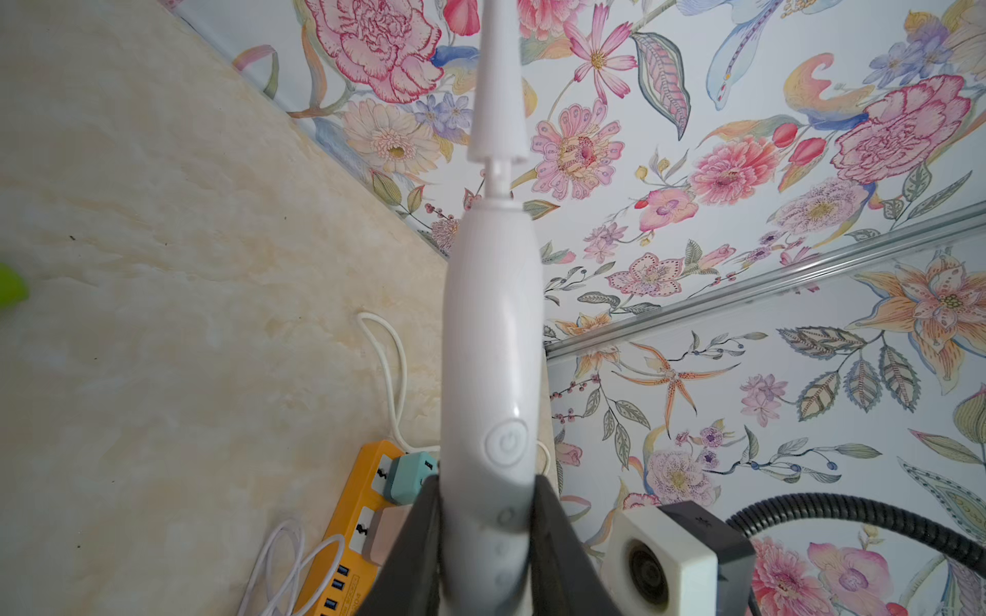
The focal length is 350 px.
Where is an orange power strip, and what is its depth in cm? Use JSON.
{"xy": [361, 501], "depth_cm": 33.5}
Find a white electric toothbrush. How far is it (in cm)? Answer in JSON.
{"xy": [474, 418], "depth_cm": 6.7}
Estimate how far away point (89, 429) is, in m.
0.228
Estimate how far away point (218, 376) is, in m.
0.296
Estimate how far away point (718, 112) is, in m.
0.481
